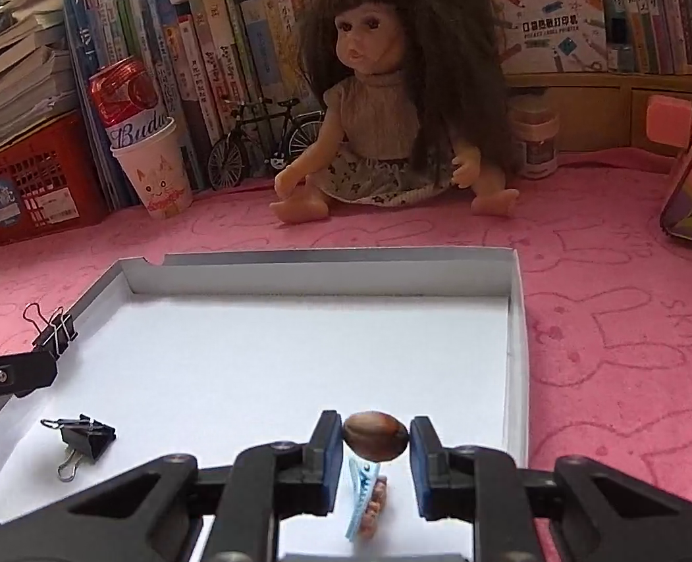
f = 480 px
The estimated depth of the doll at (380, 104) from the camera is 40.6cm.
The black binder clip at (85, 437) lies at roughly 23.2cm from the camera.
The range from the camera to the brown oval stone at (375, 435) is 13.3cm.
